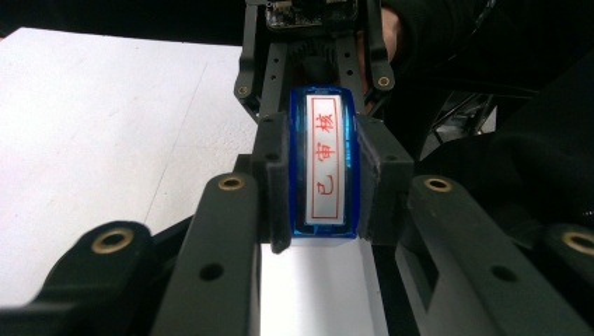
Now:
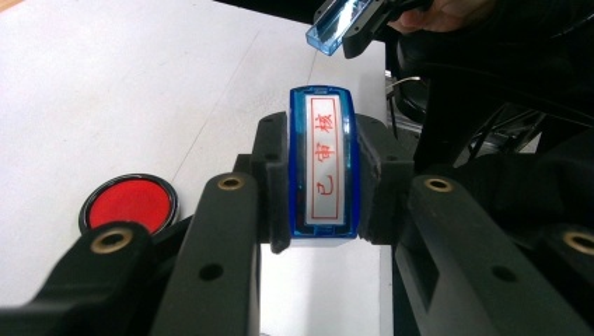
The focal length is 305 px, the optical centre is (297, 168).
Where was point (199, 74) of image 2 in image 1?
[152, 118]
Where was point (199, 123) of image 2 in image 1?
[160, 168]
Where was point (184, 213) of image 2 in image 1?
hidden
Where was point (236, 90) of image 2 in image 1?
[192, 126]
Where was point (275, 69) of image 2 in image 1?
[229, 98]
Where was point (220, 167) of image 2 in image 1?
[188, 208]
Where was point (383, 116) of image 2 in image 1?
hidden
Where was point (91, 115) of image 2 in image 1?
[43, 182]
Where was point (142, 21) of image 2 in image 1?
[84, 74]
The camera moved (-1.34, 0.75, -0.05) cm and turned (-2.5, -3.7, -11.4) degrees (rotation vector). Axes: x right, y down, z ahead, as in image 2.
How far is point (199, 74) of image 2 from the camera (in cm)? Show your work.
Match in image 1: (152, 118)
Lens distortion: small
Without the rotation = (152, 118) rotated by (2.5, 3.7, 11.4) degrees = (188, 80)
Disparity in x = 188 − 199 = -11 px
Pixels from centre = 188 − 297 = -109 px
Depth = (focal length × move right − pixels from centre × move ahead) ÷ disparity = (305 × (-1.34) − (-109) × (-0.05)) ÷ (-11) = (-408.7 − 5.45) ÷ (-11) = -414.15 ÷ (-11) = 37.6 cm
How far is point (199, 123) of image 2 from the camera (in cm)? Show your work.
Match in image 1: (160, 168)
Lens distortion: small
Without the rotation = (160, 168) rotated by (2.5, 3.7, 11.4) degrees = (186, 130)
Disparity in x = 186 − 199 = -13 px
Pixels from centre = 186 − 297 = -111 px
Depth = (focal length × move right − pixels from centre × move ahead) ÷ disparity = (305 × (-1.34) − (-111) × (-0.05)) ÷ (-13) = (-408.7 − 5.55) ÷ (-13) = -414.25 ÷ (-13) = 31.9 cm
